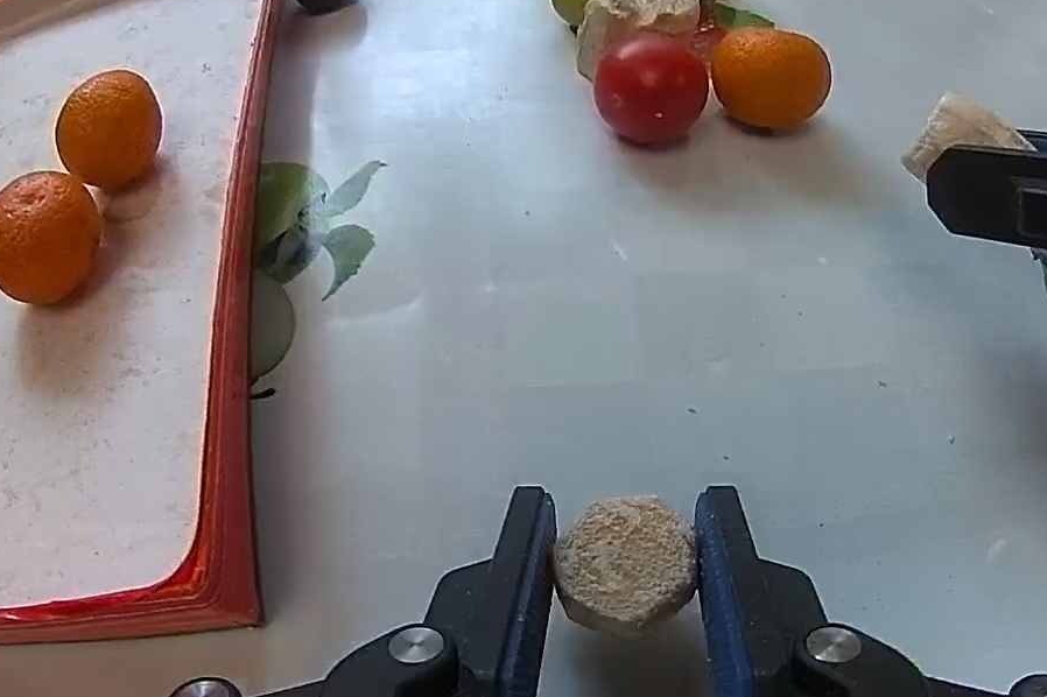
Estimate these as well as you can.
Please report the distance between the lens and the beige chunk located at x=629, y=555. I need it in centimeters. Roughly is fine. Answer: 11
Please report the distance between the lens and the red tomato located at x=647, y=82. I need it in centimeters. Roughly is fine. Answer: 19
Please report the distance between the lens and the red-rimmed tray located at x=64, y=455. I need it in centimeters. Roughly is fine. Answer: 13
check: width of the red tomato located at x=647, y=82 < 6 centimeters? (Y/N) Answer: Y
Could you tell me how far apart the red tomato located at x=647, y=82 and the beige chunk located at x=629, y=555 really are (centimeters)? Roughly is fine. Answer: 13
